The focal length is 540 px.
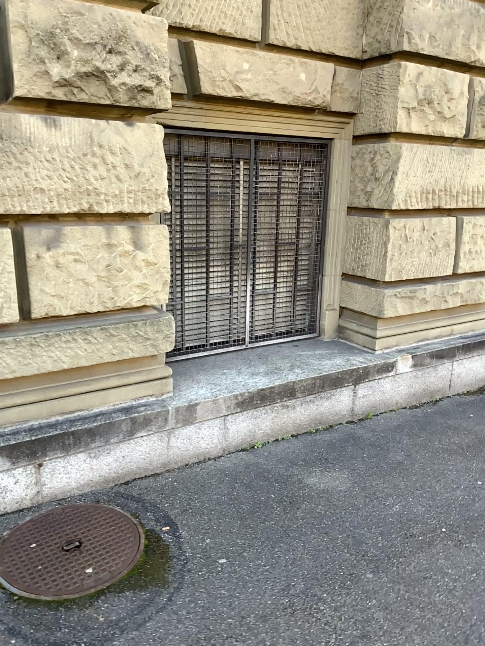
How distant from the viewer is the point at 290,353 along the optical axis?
3996 mm

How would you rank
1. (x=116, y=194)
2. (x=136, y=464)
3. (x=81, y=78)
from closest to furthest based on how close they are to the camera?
(x=81, y=78) → (x=116, y=194) → (x=136, y=464)

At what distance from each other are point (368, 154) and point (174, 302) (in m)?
1.75

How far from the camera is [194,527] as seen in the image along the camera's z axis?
2613mm

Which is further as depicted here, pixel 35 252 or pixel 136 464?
pixel 136 464

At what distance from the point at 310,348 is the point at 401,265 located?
36.0 inches

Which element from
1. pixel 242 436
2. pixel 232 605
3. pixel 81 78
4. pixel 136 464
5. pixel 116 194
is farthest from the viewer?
pixel 242 436

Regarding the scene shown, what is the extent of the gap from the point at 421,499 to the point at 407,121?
8.14 ft

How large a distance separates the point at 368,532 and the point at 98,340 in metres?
1.66

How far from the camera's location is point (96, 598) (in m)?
2.15

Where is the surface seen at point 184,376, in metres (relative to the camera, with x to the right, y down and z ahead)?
(-0.37, 0.39, 3.51)

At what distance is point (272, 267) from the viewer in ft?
13.5

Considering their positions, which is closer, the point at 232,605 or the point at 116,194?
the point at 232,605

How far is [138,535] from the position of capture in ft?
8.16

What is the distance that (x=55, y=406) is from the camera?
9.18 ft

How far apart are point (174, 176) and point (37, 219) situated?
1153 mm

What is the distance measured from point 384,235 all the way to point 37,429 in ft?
8.74

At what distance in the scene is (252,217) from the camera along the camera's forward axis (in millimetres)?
3883

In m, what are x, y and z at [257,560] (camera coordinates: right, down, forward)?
(0.07, 1.10, 2.41)

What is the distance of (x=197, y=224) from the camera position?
3695 millimetres

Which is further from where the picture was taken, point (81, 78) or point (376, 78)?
point (376, 78)

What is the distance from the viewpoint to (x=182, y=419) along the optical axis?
3.08 meters

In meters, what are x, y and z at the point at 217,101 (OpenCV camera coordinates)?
(-0.15, -1.31, 3.28)
